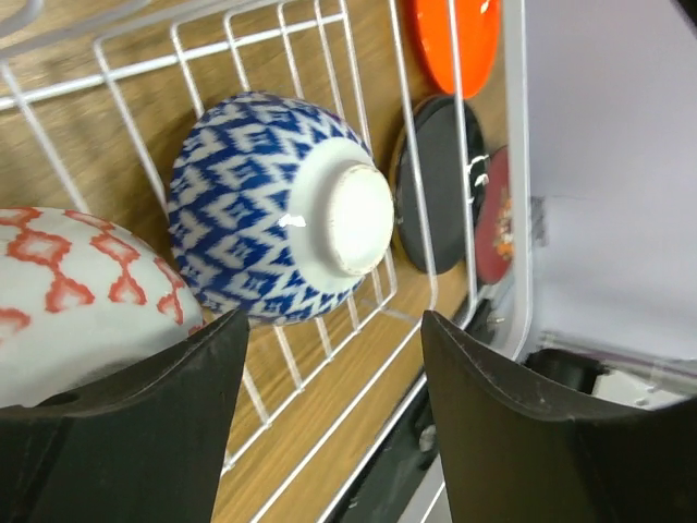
Q1. How distant is the point at (158, 292) from the point at (282, 112), in millimeters? Format: JSON
A1. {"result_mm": 84}

Q2. Looking at this photo, what's the depth of the point at (150, 392), in millimeters? Format: JSON
A2. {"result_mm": 79}

Q3. When you look at this picture and think about how far things are from the camera, which would you say is nearer, the point at (373, 59) or the point at (282, 112)? Format: JSON
A3. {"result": "point at (282, 112)"}

Q4. depth from camera for the point at (546, 51)
[millimeters] Format: JSON
A4. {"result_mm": 504}

Q5. Please compute the straight-line distance between the point at (373, 59) and the point at (203, 425). [millimeters] Format: JSON
A5. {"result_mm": 274}

Q6. Check which of the point at (550, 53) and the point at (158, 292) is farther from the camera. Format: JSON
A6. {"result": "point at (550, 53)"}

